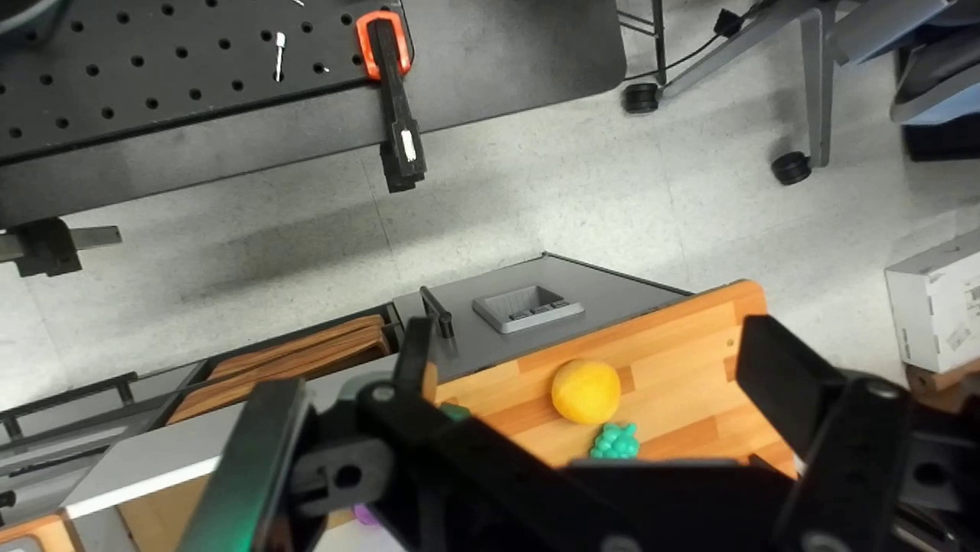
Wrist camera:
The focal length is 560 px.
[request] How wide does the hand have to open to take the yellow toy at 586,378? No need to be exact.
[reply] 69 mm
[request] What depth would a depth sensor at the camera report for the teal toy at 617,445? No need to be exact.
[reply] 574 mm
